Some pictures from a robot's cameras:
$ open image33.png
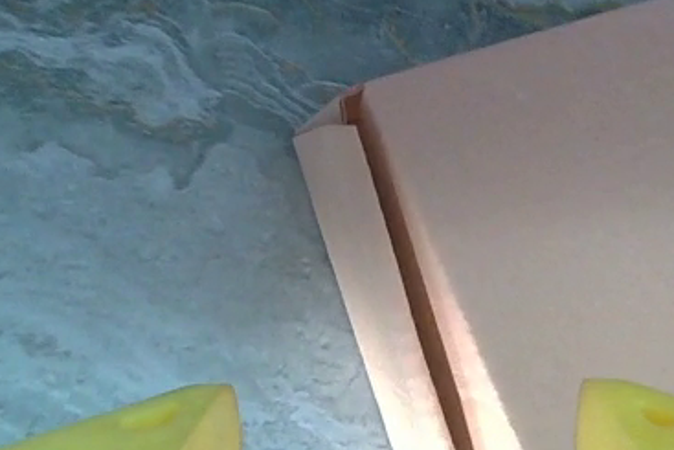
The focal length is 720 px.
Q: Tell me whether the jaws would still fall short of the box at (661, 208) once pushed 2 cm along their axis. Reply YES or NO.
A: YES
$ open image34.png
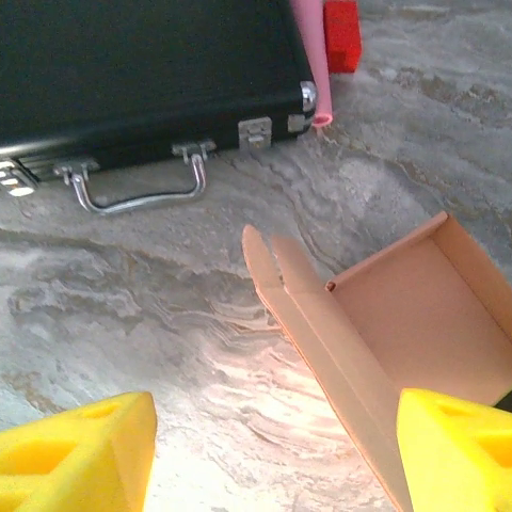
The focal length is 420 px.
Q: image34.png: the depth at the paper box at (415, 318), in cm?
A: 33.4 cm
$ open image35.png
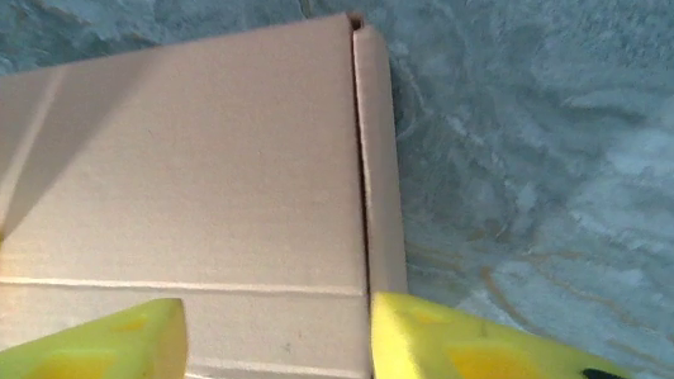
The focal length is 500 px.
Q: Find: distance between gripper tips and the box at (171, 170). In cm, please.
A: 7.4 cm
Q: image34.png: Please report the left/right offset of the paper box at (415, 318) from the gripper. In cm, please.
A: right: 11.3 cm
